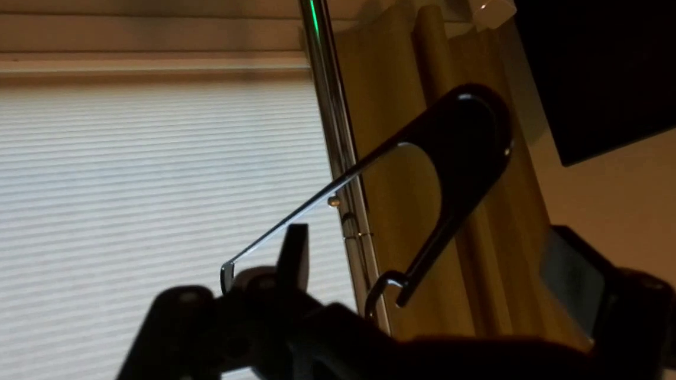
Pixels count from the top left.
What's the distance from my viewpoint to the spot at pixel (131, 327)? A rough figure will do. Reply in plain English. The camera is 0.98 meters from the spot at pixel (131, 327).
please estimate depth for the spot at pixel (511, 199)
A rough figure will do. Reply in plain English. That's 1.22 meters.
Give the depth of the spot at pixel (164, 263) relative to the camera. A rough figure will do. Reply in plain English. It's about 1.04 meters away.
How far from the camera would you say the spot at pixel (32, 209) is? A rough figure will do. Reply in plain English. It's 0.98 meters away.
Depth of the spot at pixel (373, 104) from the viewer? A rough figure will do. Reply in plain English. About 1.25 meters from the camera.
What's the distance between the spot at pixel (131, 327) and the spot at pixel (511, 199)? A rough figure will do. Reply in plain English. I get 1.02 meters.
